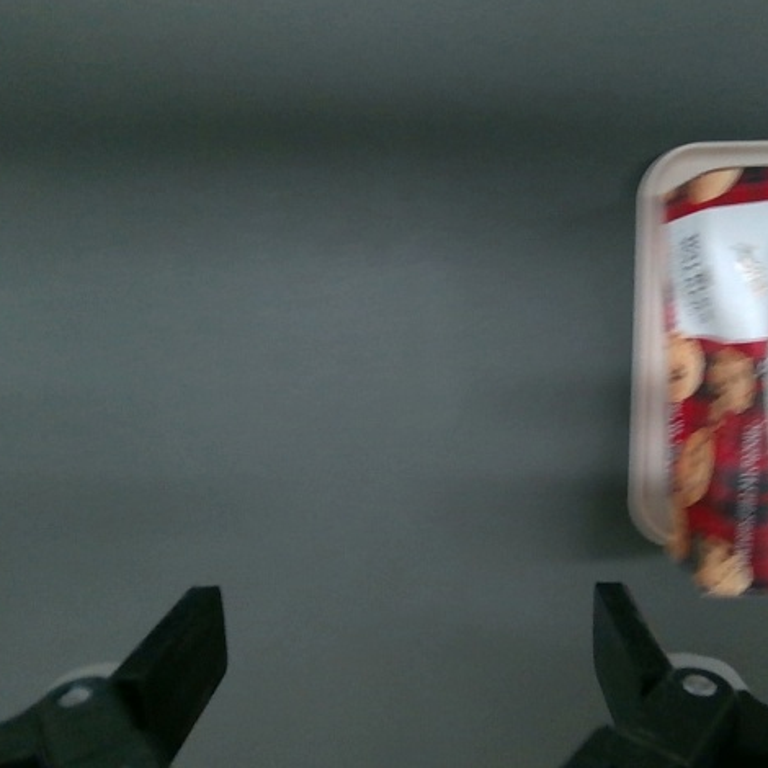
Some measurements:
measured fingertip distance to the box at (724, 383) - 25.5 cm
